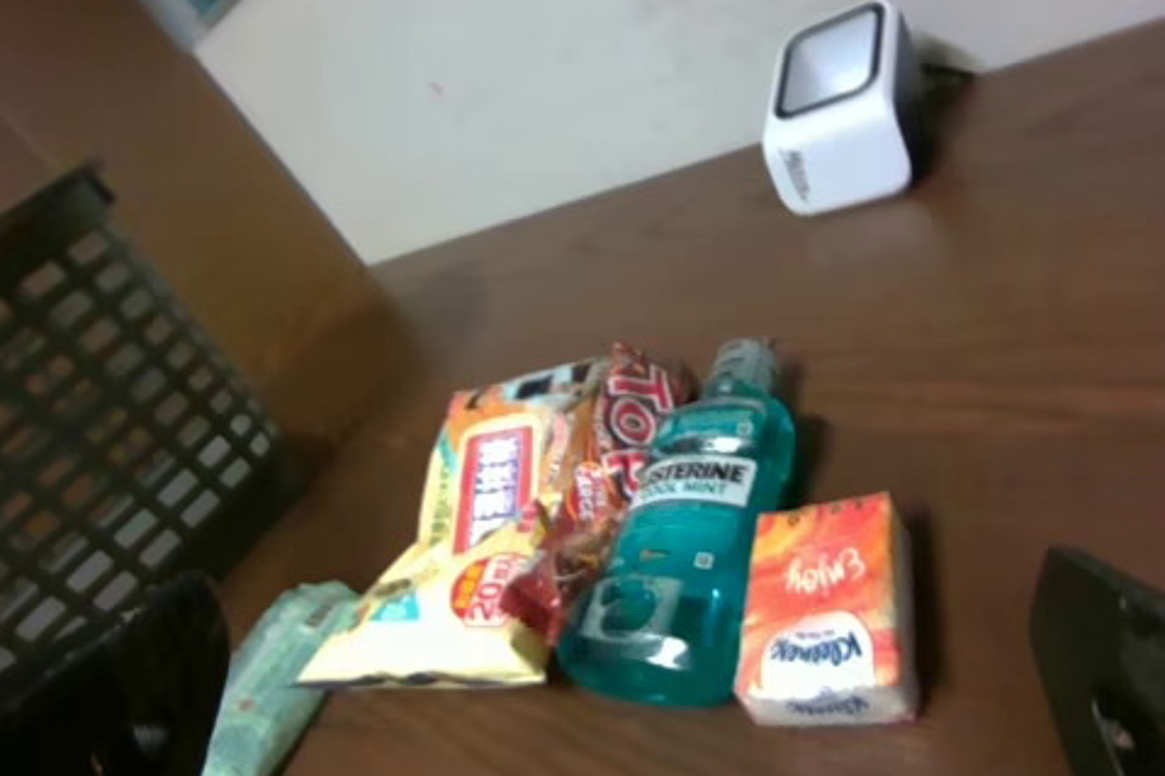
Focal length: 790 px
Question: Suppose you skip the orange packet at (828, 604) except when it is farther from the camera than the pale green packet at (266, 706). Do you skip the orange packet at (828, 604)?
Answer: yes

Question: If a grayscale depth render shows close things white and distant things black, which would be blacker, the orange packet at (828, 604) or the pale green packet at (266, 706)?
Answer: the pale green packet

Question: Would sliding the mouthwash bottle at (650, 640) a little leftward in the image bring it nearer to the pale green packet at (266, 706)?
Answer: yes

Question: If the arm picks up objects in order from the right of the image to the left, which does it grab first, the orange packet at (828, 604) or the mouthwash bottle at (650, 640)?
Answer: the orange packet

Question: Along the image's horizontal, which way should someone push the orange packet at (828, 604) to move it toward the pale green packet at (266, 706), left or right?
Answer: left

